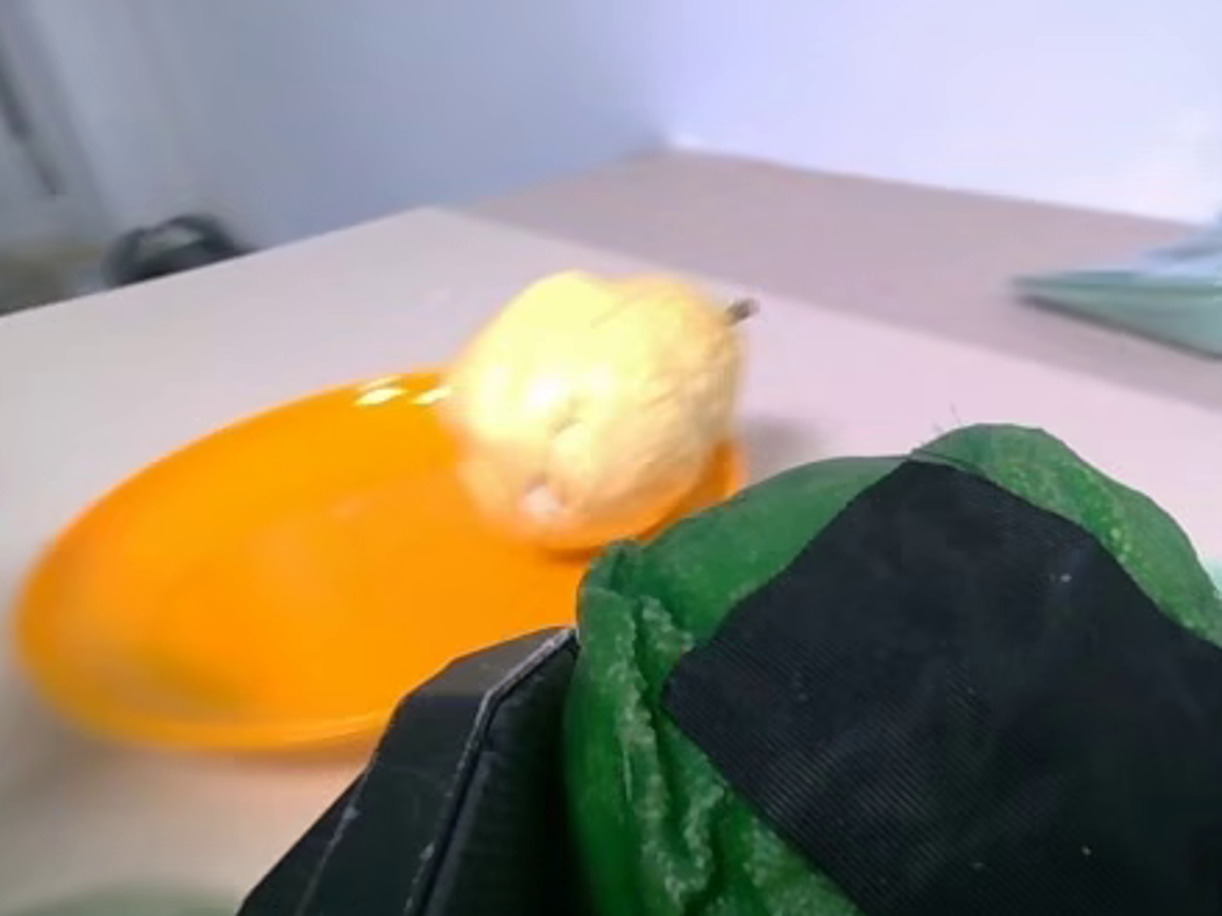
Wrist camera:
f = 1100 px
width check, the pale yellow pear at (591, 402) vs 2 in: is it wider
Yes.
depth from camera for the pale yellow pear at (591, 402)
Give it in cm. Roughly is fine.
28 cm.
